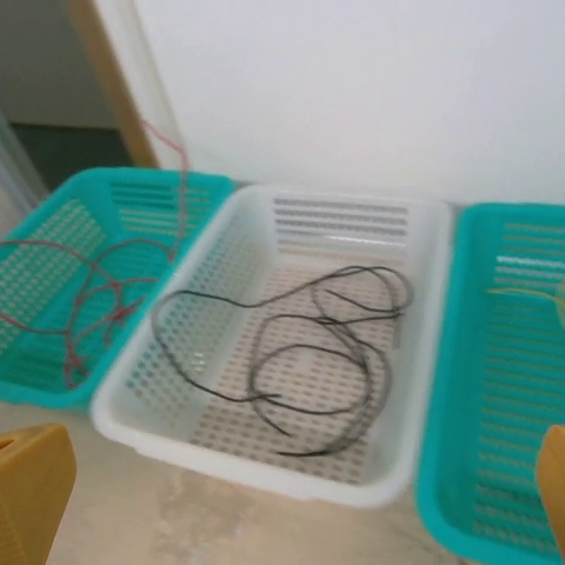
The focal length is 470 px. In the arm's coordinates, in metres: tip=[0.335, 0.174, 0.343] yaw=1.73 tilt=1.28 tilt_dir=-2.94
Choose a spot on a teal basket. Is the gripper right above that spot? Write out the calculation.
Teal basket: at (513, 377)
Where the gripper would land: below the picture
Gap right in the picture ≈ 0.162 m
Gap up in the picture ≈ 0.223 m
Picture right, in the arm's axes = (cos(yaw), sin(yaw)) = (cos(1.73), sin(1.73)) = (-0.159, 0.987)
Picture up, in the arm's axes = (-sin(yaw), cos(yaw)) = (-0.987, -0.159)
Move = gap right · picture right + gap up · picture up = 0.162 · (-0.159, 0.987) + 0.223 · (-0.987, -0.159) = (-0.246, 0.124) m
Target = tip + move = (0.335, 0.174) + (-0.246, 0.124) = (0.089, 0.298) m
Distance to move = √((-0.246)² + 0.124²) = 0.275 m
Lined up (within 0.02 m)? 0.275 ≥ 0.02, so no
